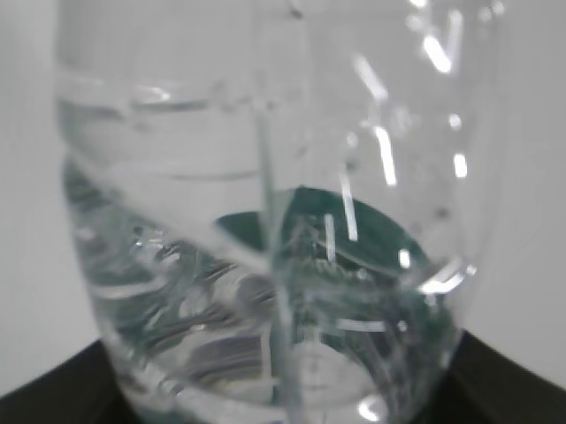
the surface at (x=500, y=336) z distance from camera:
28 centimetres.
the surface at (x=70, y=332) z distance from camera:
28 centimetres.
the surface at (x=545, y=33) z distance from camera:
30 centimetres.
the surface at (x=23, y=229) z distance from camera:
27 centimetres.
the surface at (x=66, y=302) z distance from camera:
29 centimetres.
